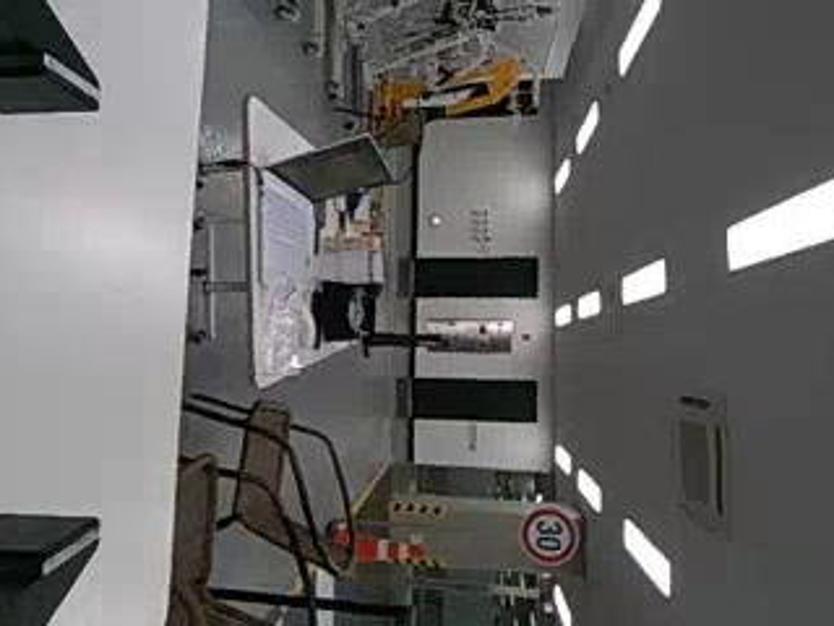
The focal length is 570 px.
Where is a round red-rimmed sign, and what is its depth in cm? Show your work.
Pixel: (551, 533)
Edges: (522, 536), (579, 536)
Size in pixels = 579 - 522 = 57 px
Actual size ≈ 44.4 cm
Depth = focal length × actual size / size in pixels = 570 × 44.4 / 57 = 444.0 cm
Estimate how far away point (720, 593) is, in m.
3.476
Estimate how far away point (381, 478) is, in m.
7.769
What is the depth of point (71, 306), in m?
0.471
